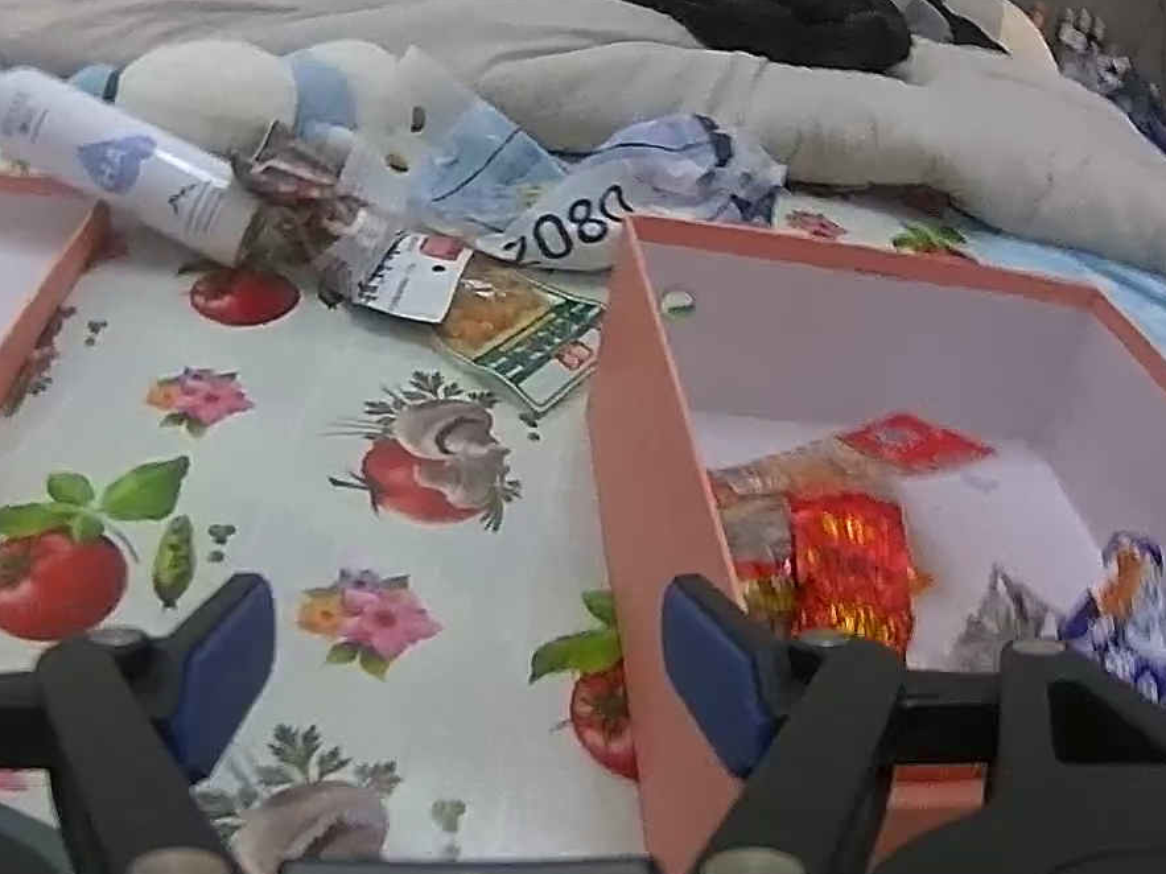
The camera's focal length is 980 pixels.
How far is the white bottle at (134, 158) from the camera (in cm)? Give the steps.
True size ~ 5.9 cm
Endpoints: (110, 208), (151, 125)
Size in pixels = sqrt((151 - 110)**2 + (208 - 125)**2) = 93 px
Distance from the camera = focal length * true size / size in pixels = 980 * 5.9 / 93 = 62.2 cm
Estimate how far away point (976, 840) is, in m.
0.055
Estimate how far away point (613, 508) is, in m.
0.444
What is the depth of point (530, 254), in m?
0.642
